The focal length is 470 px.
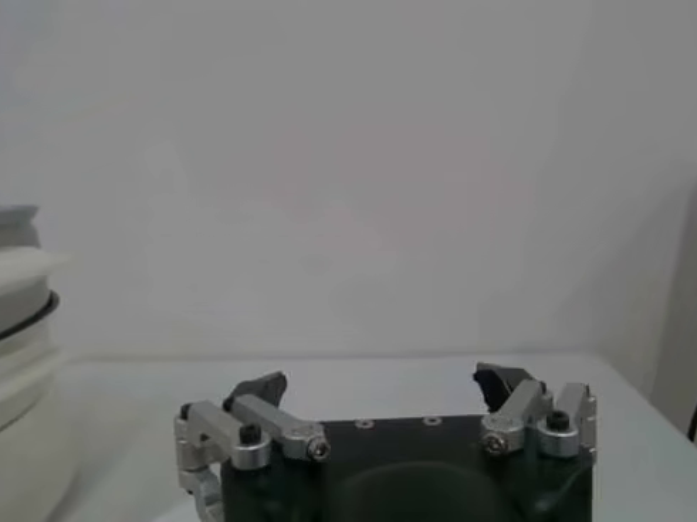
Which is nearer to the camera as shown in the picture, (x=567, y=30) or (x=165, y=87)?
(x=567, y=30)

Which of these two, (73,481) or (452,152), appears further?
(452,152)

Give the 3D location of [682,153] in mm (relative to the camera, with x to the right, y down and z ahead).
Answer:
(363, -117, 500)

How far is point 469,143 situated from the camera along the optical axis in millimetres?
522

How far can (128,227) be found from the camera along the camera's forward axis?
0.590m

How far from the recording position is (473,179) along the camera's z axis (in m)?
0.531

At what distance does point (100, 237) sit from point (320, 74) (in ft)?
1.124

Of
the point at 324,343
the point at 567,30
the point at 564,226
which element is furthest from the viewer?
the point at 324,343

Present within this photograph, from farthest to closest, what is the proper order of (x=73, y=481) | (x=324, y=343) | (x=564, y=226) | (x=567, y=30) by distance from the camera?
(x=324, y=343) > (x=564, y=226) > (x=567, y=30) > (x=73, y=481)

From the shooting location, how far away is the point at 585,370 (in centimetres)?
51.9

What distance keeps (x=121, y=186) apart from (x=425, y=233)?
0.375 meters

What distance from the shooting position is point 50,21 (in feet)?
1.769

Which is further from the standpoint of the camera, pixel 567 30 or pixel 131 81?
pixel 131 81

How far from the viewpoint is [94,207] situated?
23.20 inches

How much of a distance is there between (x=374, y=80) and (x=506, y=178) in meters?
0.183

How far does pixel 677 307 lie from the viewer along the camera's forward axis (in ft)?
1.762

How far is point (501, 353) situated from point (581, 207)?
0.649ft

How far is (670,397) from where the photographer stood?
0.559 meters

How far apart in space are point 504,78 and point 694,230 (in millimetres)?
275

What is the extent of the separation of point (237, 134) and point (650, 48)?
454 mm

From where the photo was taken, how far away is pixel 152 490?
363mm

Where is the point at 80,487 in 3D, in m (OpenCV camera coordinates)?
(-0.215, 0.181, 0.371)

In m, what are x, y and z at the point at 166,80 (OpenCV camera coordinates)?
(-0.208, -0.207, 0.541)
